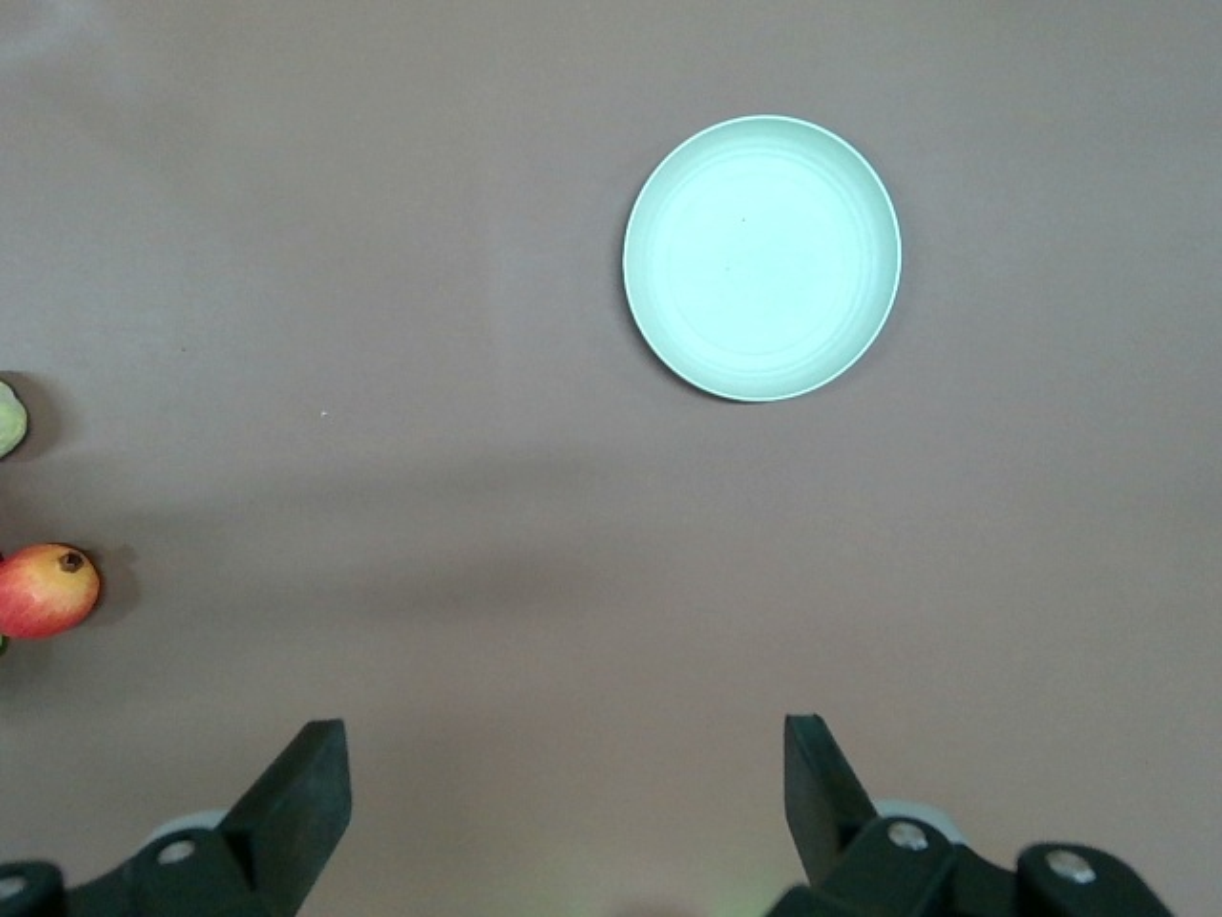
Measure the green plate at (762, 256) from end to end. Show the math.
True size ≈ 22.7 cm
Opposite edges: (761, 117), (761, 402)
Apparent size = 402 − 117 = 285 px
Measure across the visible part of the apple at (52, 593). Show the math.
True size ≈ 7.5 cm
Opposite edges: (52, 543), (52, 635)
Apparent size = 635 − 543 = 92 px
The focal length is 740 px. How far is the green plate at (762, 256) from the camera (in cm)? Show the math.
Depth = focal length × true size ÷ apparent size = 740 × 22.7 ÷ 285 = 58.9 cm
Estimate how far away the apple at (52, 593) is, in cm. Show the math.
Depth = focal length × true size ÷ apparent size = 740 × 7.5 ÷ 92 = 60.3 cm
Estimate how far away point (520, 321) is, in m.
0.622
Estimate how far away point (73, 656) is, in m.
0.665
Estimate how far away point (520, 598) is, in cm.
65.7
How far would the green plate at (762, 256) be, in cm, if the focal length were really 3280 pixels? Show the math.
Depth = focal length × true size ÷ apparent size = 3280 × 22.7 ÷ 285 = 261.2 cm
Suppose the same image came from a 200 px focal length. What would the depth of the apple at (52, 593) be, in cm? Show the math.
Depth = focal length × true size ÷ apparent size = 200 × 7.5 ÷ 92 = 16.3 cm
